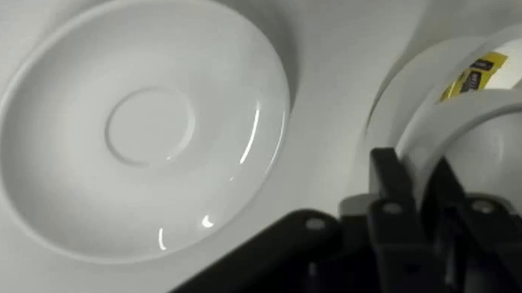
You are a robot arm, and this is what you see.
Would you mind estimating how wide the white plate at x=139, y=131 is?
A) 9.4 in
B) 4.7 in
C) 18.6 in
B)
